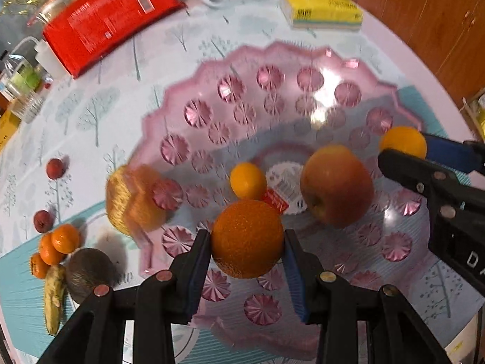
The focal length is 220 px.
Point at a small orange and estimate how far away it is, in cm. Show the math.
Position in the image: (248, 180)
Endpoints: (229, 179), (266, 182)
Span in the image = sqrt((266 - 229)**2 + (182 - 179)**2) = 37 px
Physical span ~ 3.3 cm
Distance = focal length * physical span / span in the image = 220 * 3.3 / 37 = 19.6 cm
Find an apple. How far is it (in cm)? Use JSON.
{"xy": [337, 186], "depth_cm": 14.8}
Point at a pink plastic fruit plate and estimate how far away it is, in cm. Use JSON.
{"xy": [279, 85], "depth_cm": 21.0}
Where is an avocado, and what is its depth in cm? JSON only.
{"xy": [88, 273], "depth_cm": 15.9}
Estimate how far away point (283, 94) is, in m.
0.214
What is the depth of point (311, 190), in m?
0.158
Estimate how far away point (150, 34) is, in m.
0.339
